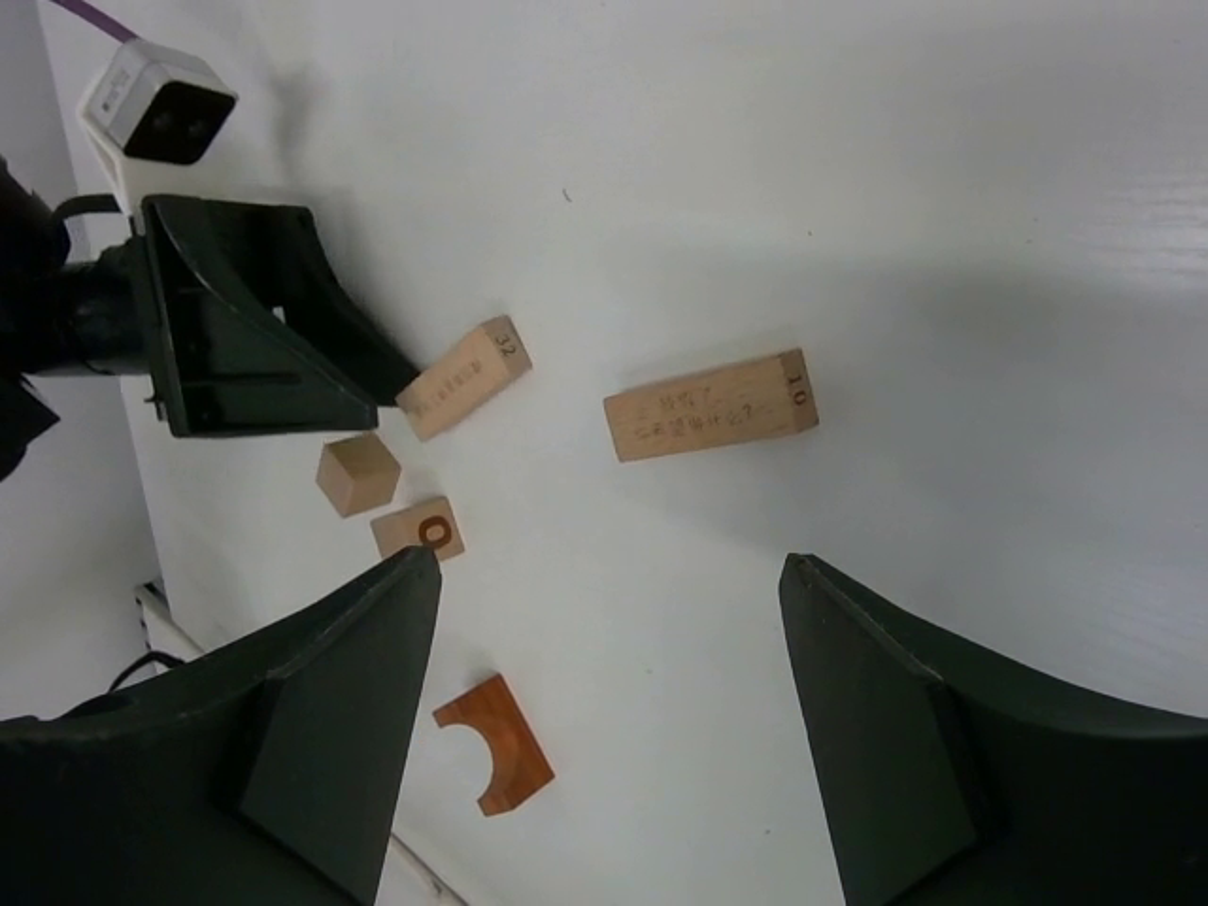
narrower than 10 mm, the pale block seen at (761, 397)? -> No.
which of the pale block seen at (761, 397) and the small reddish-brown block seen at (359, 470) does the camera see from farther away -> Between the pale block seen at (761, 397) and the small reddish-brown block seen at (359, 470), the more distant from the lens is the small reddish-brown block.
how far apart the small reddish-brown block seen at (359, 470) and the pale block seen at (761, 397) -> Measured in 3D, the distance from the small reddish-brown block seen at (359, 470) to the pale block seen at (761, 397) is 24 cm.
